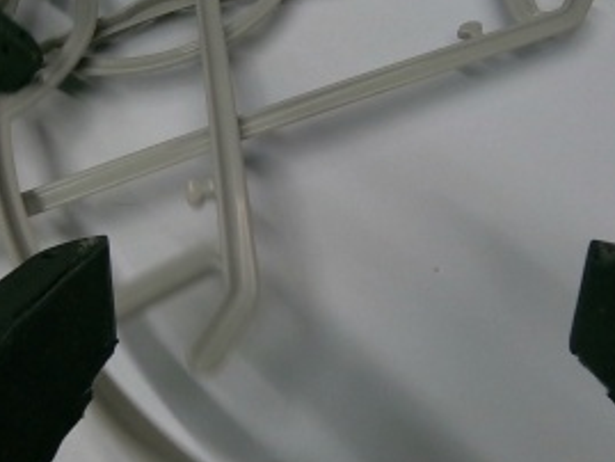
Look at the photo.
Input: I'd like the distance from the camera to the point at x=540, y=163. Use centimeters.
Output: 19.1cm.
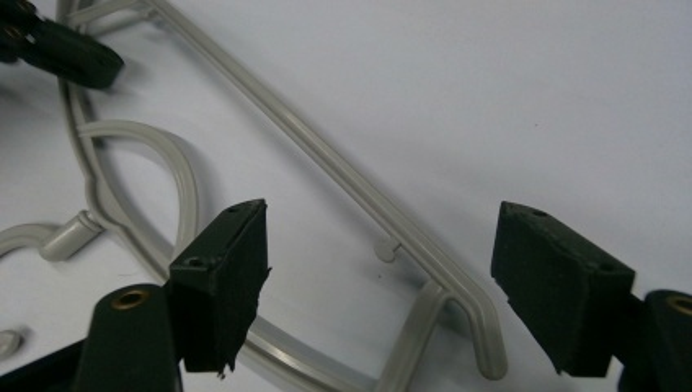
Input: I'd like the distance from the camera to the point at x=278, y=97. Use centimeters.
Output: 21.4cm.
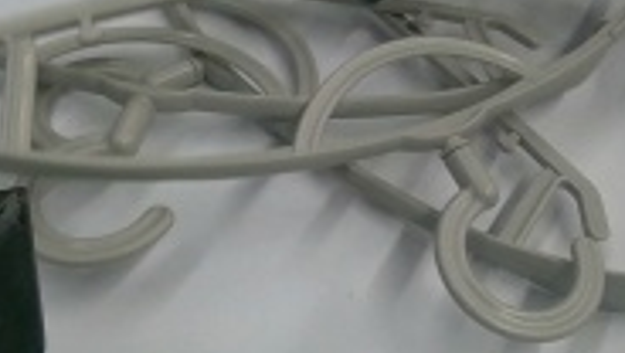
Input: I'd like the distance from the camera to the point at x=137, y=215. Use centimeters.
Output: 30.1cm.
